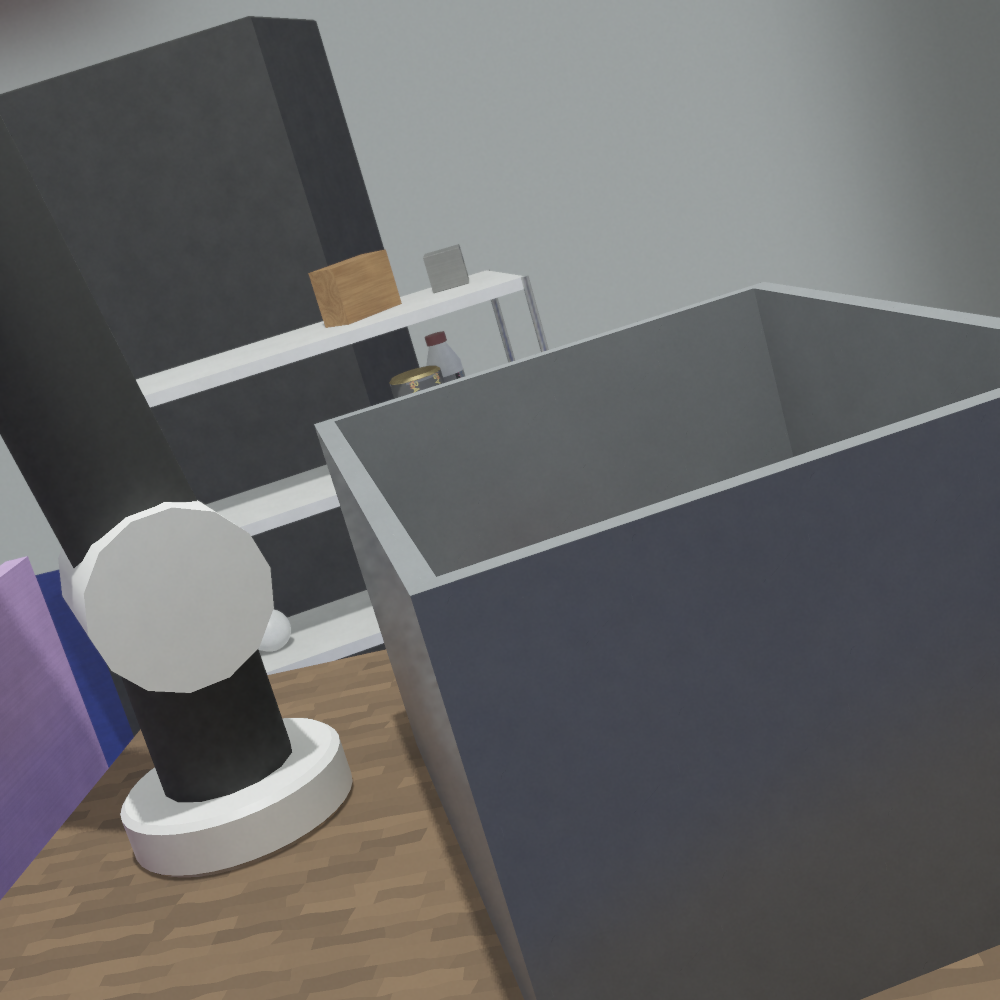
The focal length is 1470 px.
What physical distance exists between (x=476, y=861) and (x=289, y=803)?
0.217 m

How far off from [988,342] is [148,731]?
1.709ft

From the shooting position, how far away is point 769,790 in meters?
0.561

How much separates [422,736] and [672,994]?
0.907 feet

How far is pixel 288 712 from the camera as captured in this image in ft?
3.523

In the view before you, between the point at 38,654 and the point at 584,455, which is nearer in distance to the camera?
the point at 584,455

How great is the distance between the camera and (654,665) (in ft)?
1.773

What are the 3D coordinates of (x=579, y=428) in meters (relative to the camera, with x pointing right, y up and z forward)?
(0.050, 0.045, 0.922)

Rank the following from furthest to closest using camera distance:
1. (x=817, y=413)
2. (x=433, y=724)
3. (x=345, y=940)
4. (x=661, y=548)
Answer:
(x=817, y=413) > (x=345, y=940) > (x=433, y=724) > (x=661, y=548)

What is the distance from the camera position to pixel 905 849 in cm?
57.8

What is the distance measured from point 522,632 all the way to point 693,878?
122mm

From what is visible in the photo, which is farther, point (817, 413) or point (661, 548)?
point (817, 413)

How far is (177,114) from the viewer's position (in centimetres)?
268.6

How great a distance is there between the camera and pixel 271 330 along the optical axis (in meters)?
2.783

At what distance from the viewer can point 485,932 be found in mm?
714

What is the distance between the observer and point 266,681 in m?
0.892

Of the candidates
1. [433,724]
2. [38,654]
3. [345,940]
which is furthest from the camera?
[38,654]

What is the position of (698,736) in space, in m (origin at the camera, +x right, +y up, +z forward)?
(0.074, -0.088, 0.550)

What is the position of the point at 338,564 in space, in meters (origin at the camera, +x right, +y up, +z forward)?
(-0.319, -0.127, 2.907)

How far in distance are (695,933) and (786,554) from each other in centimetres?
15.2

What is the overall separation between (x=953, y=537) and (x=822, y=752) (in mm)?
96

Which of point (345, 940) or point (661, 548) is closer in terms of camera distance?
point (661, 548)

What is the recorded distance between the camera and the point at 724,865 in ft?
1.848
